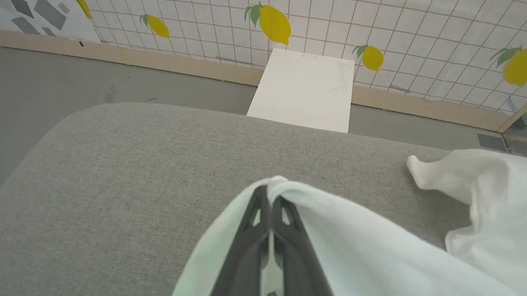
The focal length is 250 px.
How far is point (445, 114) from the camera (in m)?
0.70
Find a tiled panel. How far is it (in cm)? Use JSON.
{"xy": [422, 45], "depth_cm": 57.2}
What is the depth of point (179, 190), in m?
0.20
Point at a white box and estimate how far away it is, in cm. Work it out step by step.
Pixel: (304, 90)
Edge pixels: (259, 82), (351, 97)
Size in pixels = sqrt((351 - 259)^2 + (97 - 82)^2) = 93 px
Actual size ≈ 21.2 cm
Distance from the camera = focal length * actual size / size in pixels = 250 * 21.2 / 93 = 57.0 cm
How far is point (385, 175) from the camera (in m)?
0.21
